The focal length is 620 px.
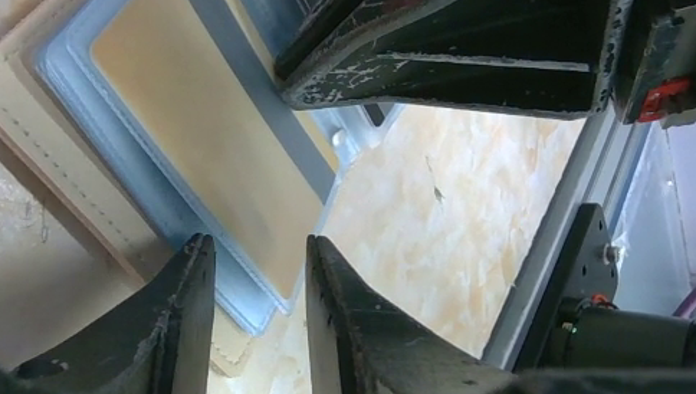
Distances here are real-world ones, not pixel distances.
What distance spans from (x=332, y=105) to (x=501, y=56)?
49 millimetres

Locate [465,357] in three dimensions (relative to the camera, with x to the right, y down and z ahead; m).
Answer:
(0.015, 0.021, 0.086)

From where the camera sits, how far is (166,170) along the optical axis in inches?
5.35

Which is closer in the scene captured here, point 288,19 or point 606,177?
point 288,19

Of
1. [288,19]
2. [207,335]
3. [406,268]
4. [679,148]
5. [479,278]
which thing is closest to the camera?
[207,335]

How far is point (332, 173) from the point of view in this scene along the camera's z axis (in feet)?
0.64

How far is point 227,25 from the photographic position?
6.04 inches

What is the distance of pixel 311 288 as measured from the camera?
13.4 centimetres

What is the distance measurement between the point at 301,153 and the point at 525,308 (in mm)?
202

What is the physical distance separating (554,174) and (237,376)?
0.26 meters

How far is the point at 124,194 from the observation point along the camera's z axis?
0.13m

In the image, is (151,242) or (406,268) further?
(406,268)

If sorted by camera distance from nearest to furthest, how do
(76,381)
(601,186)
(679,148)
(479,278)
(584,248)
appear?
1. (76,381)
2. (479,278)
3. (584,248)
4. (601,186)
5. (679,148)

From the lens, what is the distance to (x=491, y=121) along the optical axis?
0.998 feet

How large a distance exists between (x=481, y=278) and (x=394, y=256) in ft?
0.25

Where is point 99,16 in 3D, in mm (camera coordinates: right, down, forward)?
(-51, -37, 120)

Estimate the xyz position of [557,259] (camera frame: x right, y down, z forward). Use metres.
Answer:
(0.116, 0.035, 0.371)

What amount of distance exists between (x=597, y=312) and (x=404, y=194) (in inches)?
6.37

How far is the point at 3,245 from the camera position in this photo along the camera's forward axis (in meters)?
0.12

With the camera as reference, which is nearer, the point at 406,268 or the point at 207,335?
the point at 207,335

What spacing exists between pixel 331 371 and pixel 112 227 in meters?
0.07

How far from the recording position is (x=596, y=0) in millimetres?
124

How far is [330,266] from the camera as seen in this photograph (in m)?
0.12
